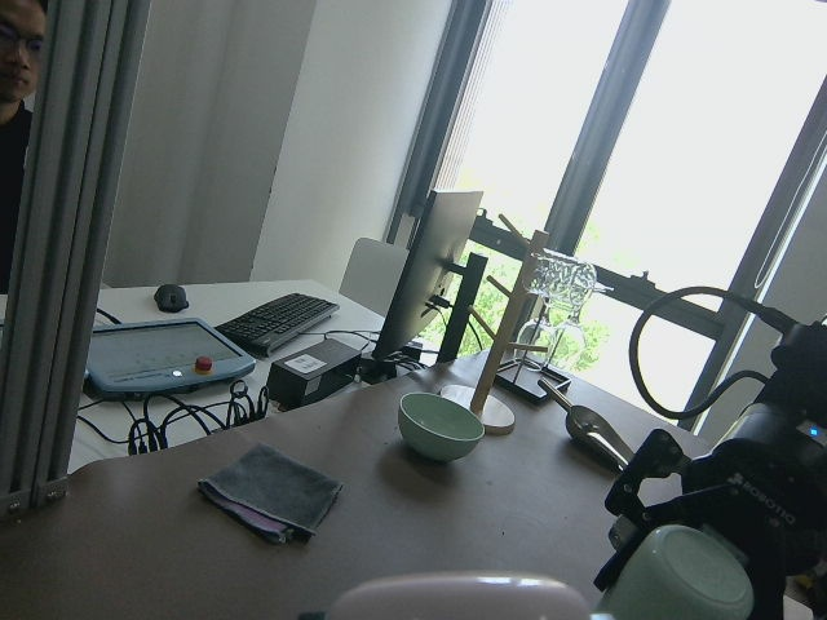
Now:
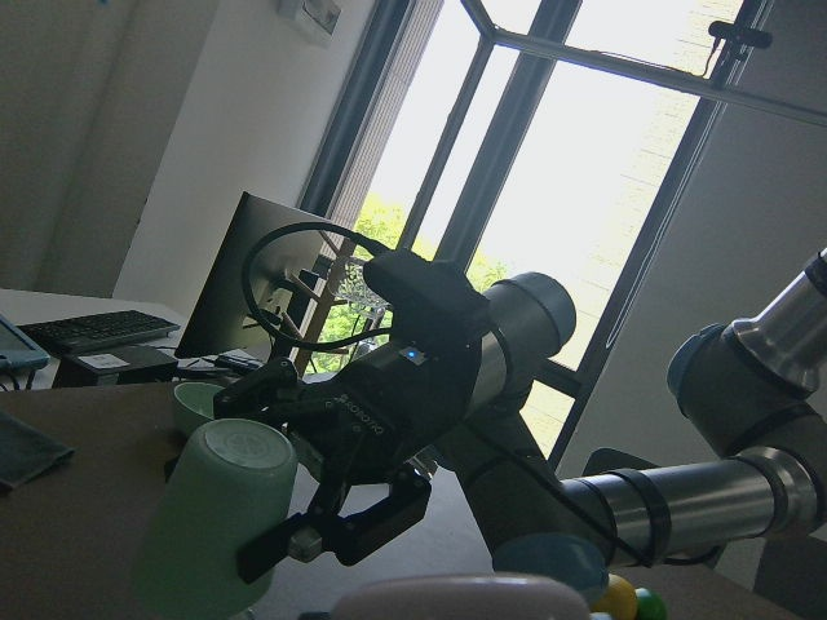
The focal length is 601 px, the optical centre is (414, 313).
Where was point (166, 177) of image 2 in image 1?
[291, 146]
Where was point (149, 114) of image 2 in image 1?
[270, 84]
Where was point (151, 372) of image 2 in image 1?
[344, 368]
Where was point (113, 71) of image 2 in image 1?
[230, 43]
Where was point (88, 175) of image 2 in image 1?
[218, 150]
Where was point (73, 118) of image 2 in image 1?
[198, 95]
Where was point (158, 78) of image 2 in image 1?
[275, 45]
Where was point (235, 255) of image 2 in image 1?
[422, 255]
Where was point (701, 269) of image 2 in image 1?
out of view
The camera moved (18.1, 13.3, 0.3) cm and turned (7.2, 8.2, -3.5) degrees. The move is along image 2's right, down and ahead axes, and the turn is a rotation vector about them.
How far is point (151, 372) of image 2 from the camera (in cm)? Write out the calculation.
Match in image 1: (344, 368)
Lens distortion: small
With the camera's turn undone = (344, 368) rotated by (-7.2, -8.2, 3.5) degrees = (247, 441)
Shift in x = 247 − 151 = 96 px
Pixels from centre = 247 − 414 = -167 px
Depth = (focal length × move right − pixels from centre × move ahead) / shift = (601 × 18.1 − (-167) × 0.3) / 96 = (10878.1 − (-50.1)) / 96 = 10928.2 / 96 = 113.8 cm
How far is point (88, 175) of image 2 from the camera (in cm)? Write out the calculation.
Match in image 1: (218, 150)
Lens distortion: small
With the camera's turn undone = (218, 150) rotated by (-7.2, -8.2, 3.5) degrees = (133, 207)
Shift in x = 133 − 88 = 45 px
Pixels from centre = 133 − 414 = -281 px
Depth = (focal length × move right − pixels from centre × move ahead) / shift = (601 × 18.1 − (-281) × 0.3) / 45 = (10878.1 − (-84.3)) / 45 = 10962.4 / 45 = 243.6 cm
